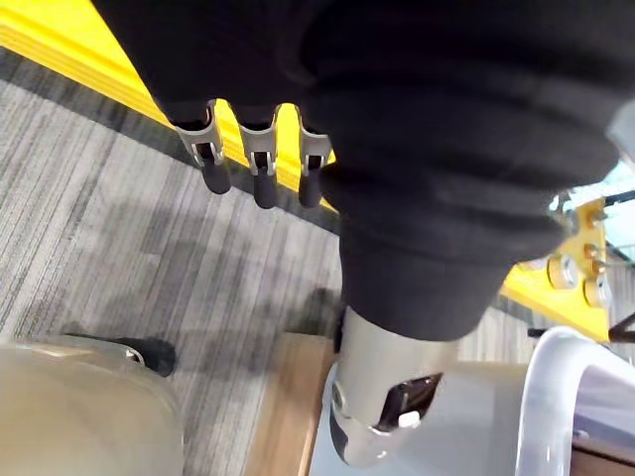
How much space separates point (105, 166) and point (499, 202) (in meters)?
0.646

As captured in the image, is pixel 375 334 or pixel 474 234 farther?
pixel 375 334

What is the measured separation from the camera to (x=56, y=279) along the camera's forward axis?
18.69 inches

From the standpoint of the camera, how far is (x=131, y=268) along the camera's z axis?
1.715 feet

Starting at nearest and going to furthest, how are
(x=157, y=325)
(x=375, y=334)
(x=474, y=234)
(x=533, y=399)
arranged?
(x=474, y=234) < (x=375, y=334) < (x=533, y=399) < (x=157, y=325)

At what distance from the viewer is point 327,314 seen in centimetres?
68.6

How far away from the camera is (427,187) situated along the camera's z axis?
5.7 cm

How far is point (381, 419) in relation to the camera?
0.100m

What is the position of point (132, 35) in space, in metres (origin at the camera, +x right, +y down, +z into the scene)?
(-0.040, -0.045, 0.064)

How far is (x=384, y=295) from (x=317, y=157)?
9.0 centimetres

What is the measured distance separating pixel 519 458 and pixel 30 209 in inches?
27.28

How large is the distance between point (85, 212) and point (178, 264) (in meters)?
0.165

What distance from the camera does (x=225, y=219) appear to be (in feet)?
2.020

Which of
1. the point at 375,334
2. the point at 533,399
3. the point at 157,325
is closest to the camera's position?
the point at 375,334

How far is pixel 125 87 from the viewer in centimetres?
42.7

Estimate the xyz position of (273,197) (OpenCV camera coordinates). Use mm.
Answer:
(-35, -35, 208)

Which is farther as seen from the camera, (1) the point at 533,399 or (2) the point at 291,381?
(2) the point at 291,381

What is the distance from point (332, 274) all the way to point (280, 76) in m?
0.652

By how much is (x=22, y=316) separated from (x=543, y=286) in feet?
3.387

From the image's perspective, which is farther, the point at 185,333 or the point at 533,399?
the point at 185,333

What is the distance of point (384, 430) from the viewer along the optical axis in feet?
0.342

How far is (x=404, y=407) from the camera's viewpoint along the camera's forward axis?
0.302ft

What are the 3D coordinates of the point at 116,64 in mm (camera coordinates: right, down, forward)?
(-271, -241, 396)
